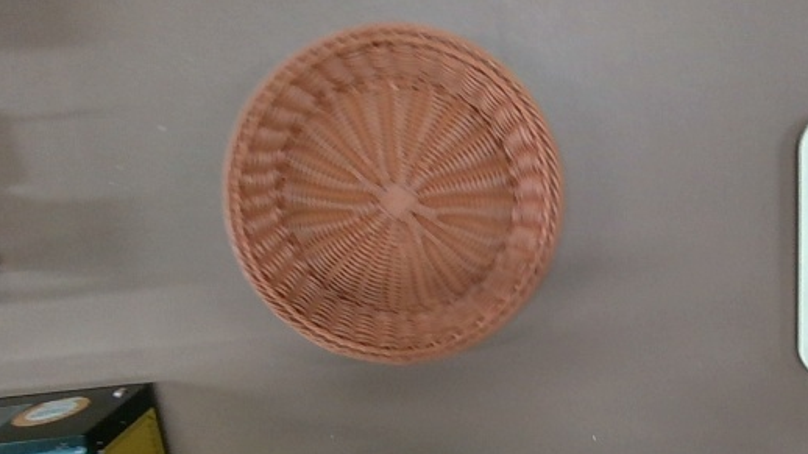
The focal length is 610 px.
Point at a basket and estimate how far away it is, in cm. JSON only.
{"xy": [393, 170], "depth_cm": 56.5}
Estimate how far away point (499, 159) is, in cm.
56.1
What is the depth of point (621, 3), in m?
0.55
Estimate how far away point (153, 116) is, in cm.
55.9
